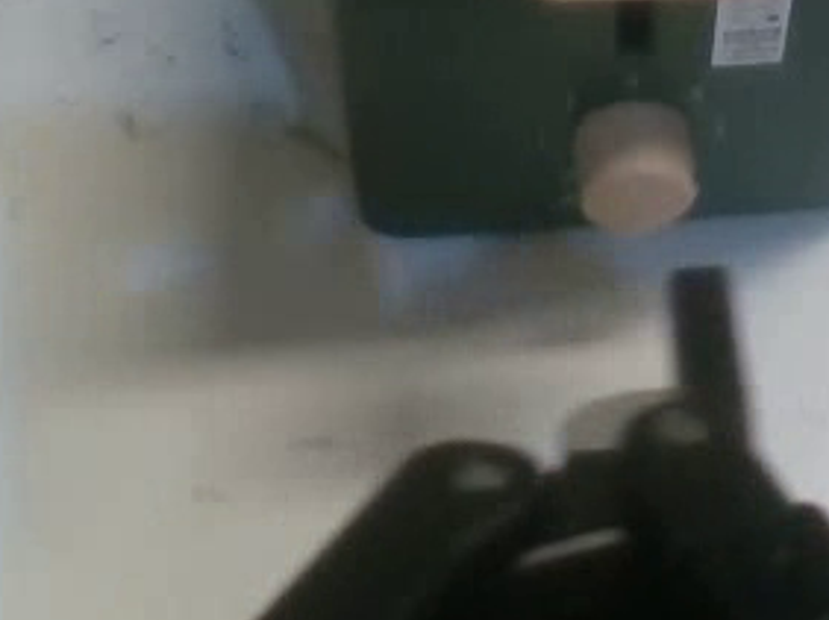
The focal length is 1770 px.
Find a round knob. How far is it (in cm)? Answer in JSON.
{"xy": [636, 171], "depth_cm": 40.0}
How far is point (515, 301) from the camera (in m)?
0.445
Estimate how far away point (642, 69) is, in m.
0.398
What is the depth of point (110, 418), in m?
0.424
